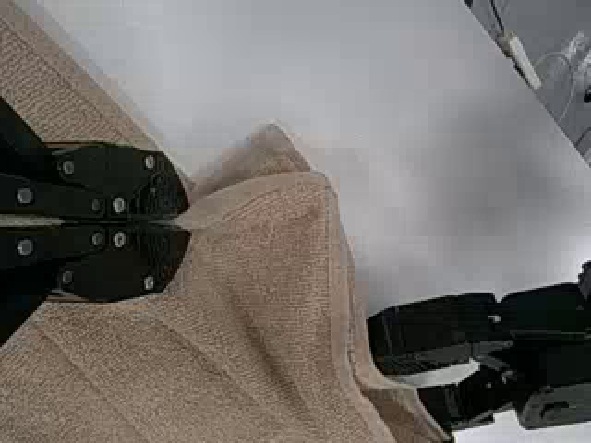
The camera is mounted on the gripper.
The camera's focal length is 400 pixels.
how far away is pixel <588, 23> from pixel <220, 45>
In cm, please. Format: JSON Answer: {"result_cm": 158.6}
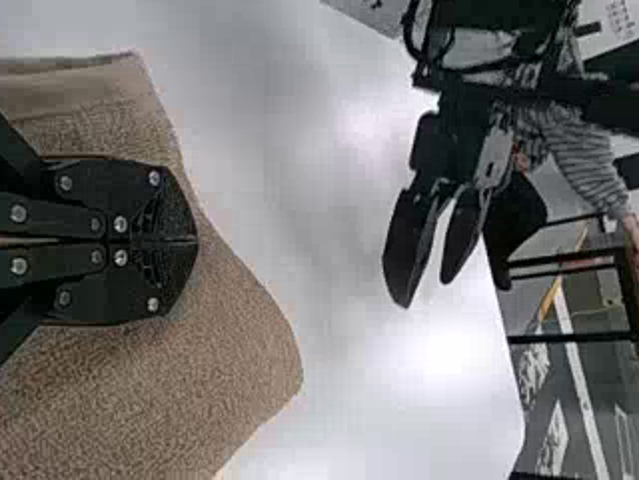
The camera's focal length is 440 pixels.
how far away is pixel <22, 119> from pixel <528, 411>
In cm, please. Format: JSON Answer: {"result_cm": 370.8}
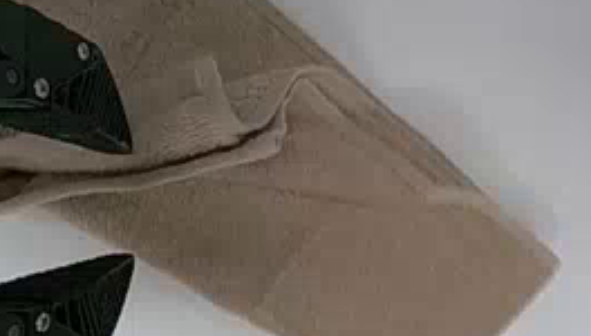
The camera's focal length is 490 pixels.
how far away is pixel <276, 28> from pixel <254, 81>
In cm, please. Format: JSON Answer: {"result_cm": 3.9}
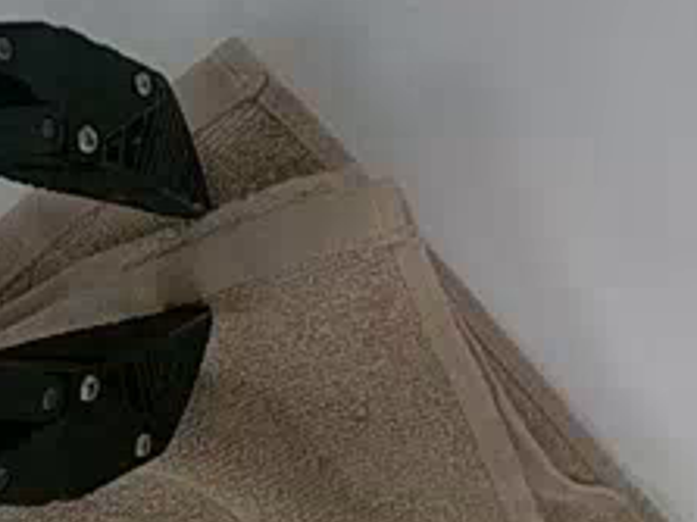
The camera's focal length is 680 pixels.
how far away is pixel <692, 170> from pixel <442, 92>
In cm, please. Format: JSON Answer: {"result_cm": 10.1}
